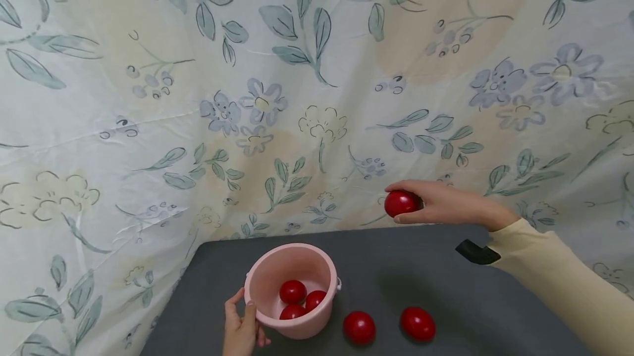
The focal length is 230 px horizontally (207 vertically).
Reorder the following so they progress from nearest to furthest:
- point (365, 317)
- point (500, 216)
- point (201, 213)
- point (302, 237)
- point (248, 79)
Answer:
point (500, 216) → point (248, 79) → point (365, 317) → point (201, 213) → point (302, 237)

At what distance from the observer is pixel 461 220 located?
33.1 cm

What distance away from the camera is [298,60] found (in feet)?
1.46

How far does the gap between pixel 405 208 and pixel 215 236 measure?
0.64 metres

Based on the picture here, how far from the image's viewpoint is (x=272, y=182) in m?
0.65

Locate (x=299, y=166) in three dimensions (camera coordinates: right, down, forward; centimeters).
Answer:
(-4.1, -3.3, 59.2)

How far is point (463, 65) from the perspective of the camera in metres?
0.46

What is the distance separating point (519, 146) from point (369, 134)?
1.191 ft

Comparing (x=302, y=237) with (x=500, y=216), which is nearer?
(x=500, y=216)

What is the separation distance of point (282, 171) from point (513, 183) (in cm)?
59.3

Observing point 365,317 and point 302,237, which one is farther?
point 302,237

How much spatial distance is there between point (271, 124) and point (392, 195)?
1.000ft

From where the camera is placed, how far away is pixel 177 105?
46.3 centimetres

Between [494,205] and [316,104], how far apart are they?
14.66 inches

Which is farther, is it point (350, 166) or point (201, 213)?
point (201, 213)

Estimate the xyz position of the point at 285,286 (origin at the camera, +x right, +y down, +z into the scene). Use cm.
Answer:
(-7.5, 30.5, 58.8)

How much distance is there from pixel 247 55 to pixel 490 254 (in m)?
0.53

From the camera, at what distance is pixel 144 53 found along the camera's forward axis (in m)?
0.41

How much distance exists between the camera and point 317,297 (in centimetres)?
55.0

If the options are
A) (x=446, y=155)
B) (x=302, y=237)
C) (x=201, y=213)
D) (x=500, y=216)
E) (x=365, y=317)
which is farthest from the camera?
(x=302, y=237)

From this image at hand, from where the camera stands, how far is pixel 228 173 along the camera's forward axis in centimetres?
59.6

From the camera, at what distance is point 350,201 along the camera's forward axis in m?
0.70

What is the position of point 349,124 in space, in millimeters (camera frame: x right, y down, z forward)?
(80, -140, 541)
